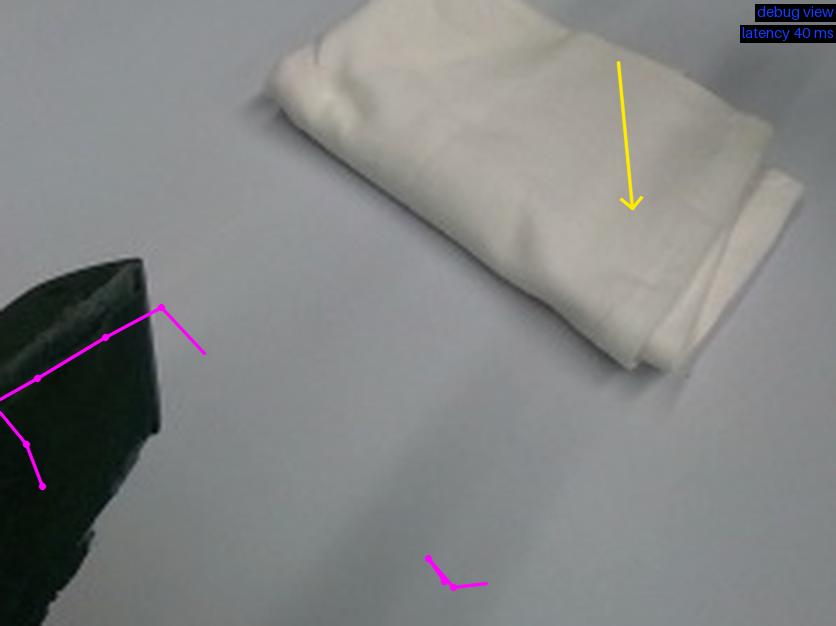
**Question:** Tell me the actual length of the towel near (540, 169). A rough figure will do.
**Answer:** 19cm

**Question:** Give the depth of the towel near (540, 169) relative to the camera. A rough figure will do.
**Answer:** 30cm

